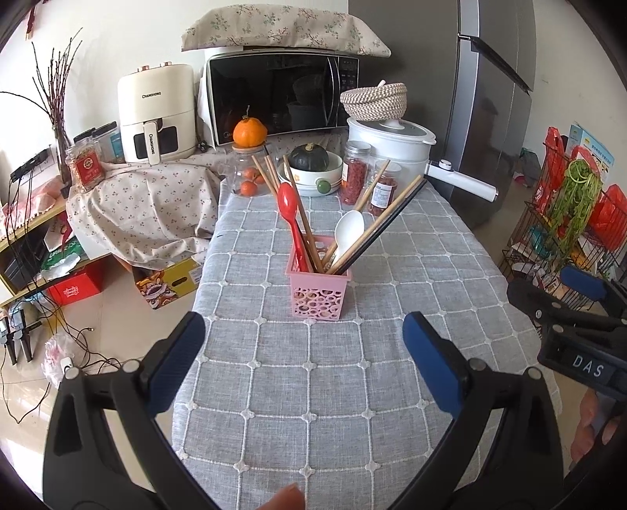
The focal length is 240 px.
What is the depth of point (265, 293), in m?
0.374
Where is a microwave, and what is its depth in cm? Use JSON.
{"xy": [292, 89], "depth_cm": 56.3}
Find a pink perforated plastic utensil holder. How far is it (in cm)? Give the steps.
Pixel: (316, 296)
Edges: (290, 279), (344, 295)
Size in the image = sqrt((344 - 290)^2 + (295 - 279)^2) = 56 px
Real size ≈ 7.2 cm
Distance = focal length * real size / size in the image = 240 * 7.2 / 56 = 30.9 cm
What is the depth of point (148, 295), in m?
0.634
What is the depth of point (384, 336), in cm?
31.3
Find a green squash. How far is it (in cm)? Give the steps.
Pixel: (310, 158)
Edges: (288, 157), (328, 157)
Size in the image = 328 - 288 = 40 px
Real size ≈ 9.8 cm
Distance = focal length * real size / size in the image = 240 * 9.8 / 40 = 58.8 cm
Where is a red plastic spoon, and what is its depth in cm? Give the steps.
Pixel: (286, 195)
Edges: (284, 182), (296, 260)
Size in the image = sqrt((296 - 284)^2 + (260 - 182)^2) = 79 px
Real size ≈ 9.8 cm
Distance = focal length * real size / size in the image = 240 * 9.8 / 79 = 29.8 cm
